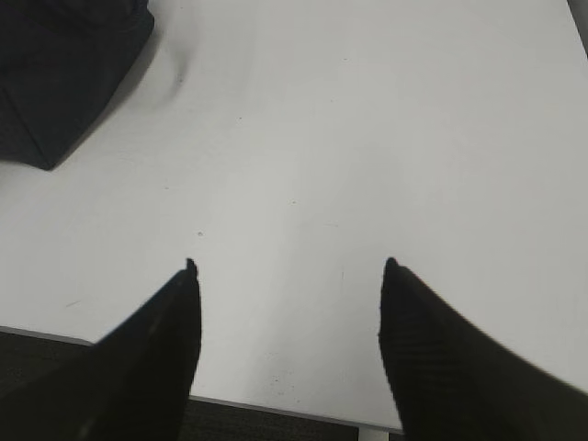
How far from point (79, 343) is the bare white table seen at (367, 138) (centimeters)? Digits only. 31.0
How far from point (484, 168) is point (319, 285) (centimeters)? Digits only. 20.5
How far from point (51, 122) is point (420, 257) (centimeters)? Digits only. 33.7
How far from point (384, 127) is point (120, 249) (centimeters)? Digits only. 27.7
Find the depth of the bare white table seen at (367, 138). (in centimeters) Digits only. 45.3
